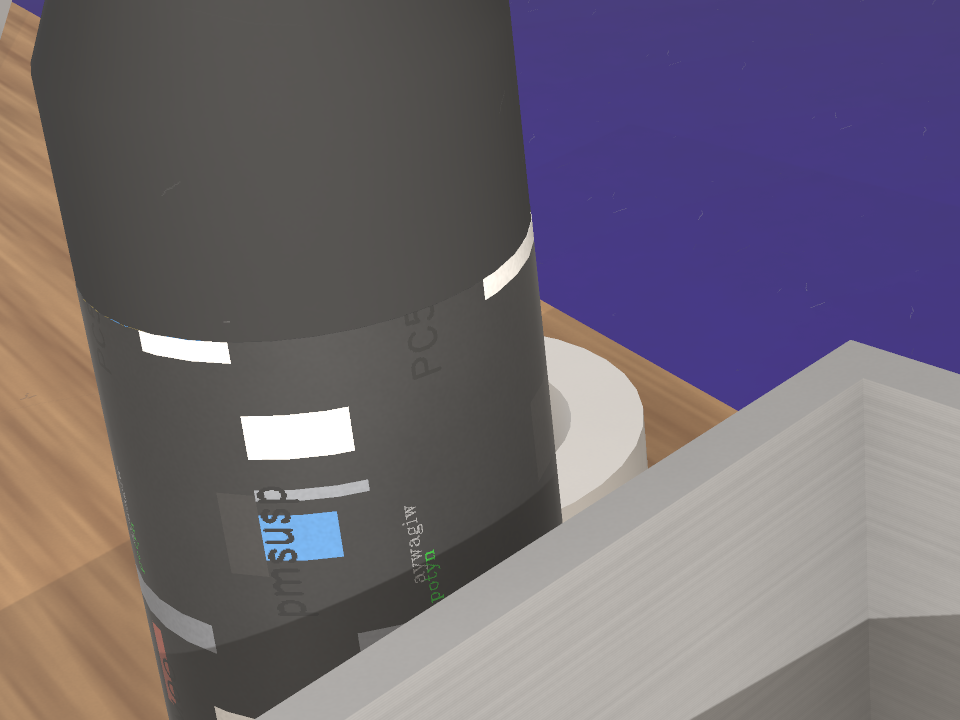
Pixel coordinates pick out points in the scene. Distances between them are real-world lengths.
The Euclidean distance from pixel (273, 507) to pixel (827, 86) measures 221.0 centimeters.
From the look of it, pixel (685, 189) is 223.7 centimeters from the camera.
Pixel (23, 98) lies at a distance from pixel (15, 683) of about 43.2 centimeters.
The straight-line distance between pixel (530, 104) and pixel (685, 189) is 34.3 centimeters.
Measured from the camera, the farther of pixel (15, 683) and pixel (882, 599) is pixel (15, 683).
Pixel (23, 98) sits 88.2 centimeters from the camera.
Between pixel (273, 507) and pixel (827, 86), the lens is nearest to pixel (273, 507).
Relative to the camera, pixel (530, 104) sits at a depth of 251.3 centimeters.
